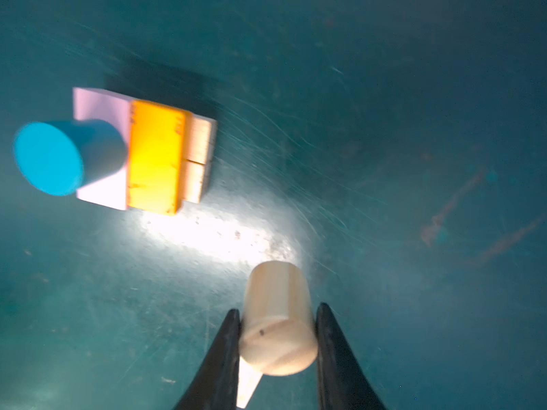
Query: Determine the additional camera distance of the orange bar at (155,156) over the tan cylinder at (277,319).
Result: ~41 mm.
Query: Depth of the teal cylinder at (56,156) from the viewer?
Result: ~94 mm.
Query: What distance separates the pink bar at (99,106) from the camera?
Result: ~115 mm.
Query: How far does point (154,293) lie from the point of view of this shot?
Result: ~193 mm.
